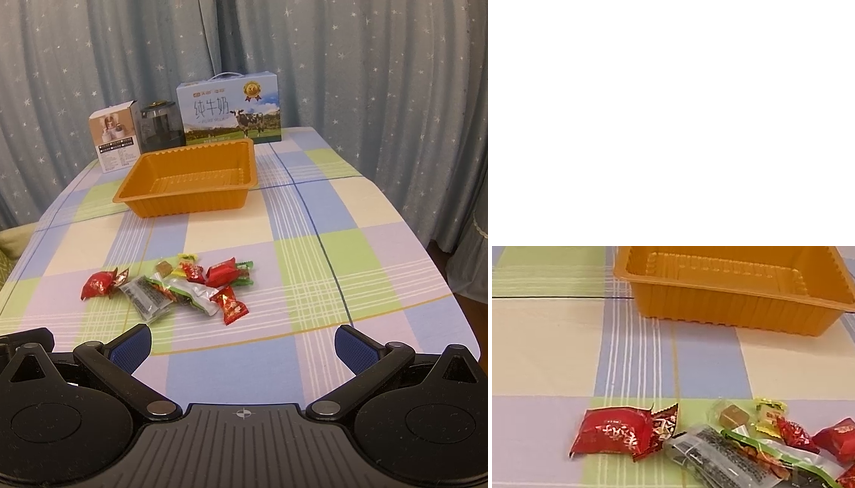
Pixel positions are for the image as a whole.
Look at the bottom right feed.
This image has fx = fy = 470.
### Find the depth of the orange tray at (739, 267). Roughly is fine.
Approximately 623 mm.

### Find the depth of the table at (506, 352). Roughly is fine.
Approximately 447 mm.

### Find the depth of the red packet at (613, 432). Roughly is fine.
Approximately 352 mm.

